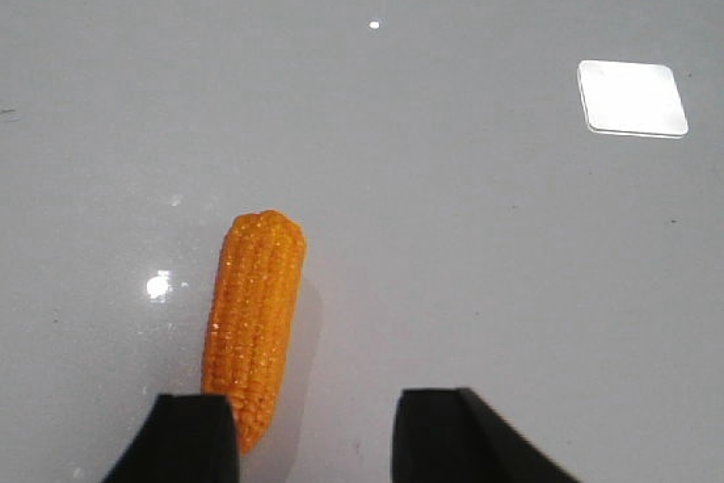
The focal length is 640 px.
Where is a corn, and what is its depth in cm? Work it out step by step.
Pixel: (261, 256)
Endpoints: (209, 323), (289, 337)
Size in pixels = sqrt((289 - 209)^2 + (337 - 323)^2) = 81 px
Real size: about 4.2 cm
Depth = focal length * real size / size in pixels = 640 * 4.2 / 81 = 33.2 cm
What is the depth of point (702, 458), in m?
0.33
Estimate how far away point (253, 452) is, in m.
0.33
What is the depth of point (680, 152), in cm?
44.2
